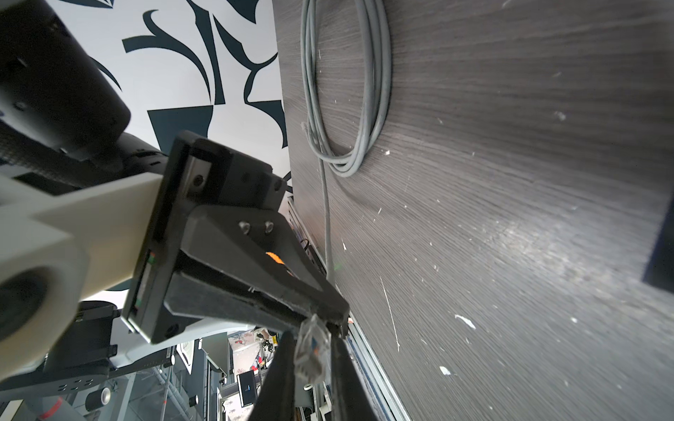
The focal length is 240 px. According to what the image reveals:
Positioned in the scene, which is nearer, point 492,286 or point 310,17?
point 492,286

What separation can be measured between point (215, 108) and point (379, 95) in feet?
1.60

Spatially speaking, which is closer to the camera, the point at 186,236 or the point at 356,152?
the point at 186,236

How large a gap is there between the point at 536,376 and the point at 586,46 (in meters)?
0.14

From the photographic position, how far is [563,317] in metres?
0.12

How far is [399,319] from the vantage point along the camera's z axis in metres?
0.25

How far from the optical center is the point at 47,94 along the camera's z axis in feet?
0.33

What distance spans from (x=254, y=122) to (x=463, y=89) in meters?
0.55

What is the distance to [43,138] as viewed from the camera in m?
0.11

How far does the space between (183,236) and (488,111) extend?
6.28 inches

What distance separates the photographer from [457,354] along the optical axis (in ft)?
0.60

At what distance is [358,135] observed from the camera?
9.35 inches

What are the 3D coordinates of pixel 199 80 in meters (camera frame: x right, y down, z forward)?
(-0.306, -0.270, 0.509)

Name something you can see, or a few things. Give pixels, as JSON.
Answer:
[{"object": "clear plug", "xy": [312, 351]}]

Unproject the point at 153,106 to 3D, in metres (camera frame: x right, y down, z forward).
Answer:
(-0.398, -0.212, 0.492)

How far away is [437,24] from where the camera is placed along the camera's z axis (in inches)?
5.68

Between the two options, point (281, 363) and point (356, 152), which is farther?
point (356, 152)

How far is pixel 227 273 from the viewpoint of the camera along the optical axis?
10.1 cm
